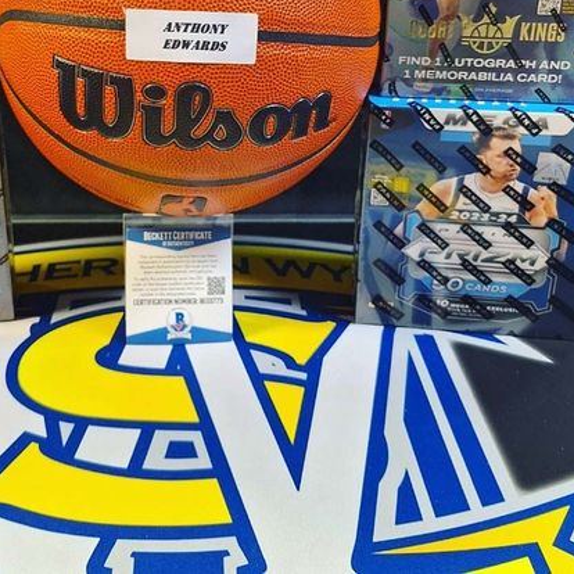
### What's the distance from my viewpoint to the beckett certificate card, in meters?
0.806 m

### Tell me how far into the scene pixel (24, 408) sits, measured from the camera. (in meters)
0.744 m

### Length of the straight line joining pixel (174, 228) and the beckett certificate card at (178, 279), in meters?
0.036 m

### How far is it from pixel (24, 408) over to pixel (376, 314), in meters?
0.241 m

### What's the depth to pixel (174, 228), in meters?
0.793 m

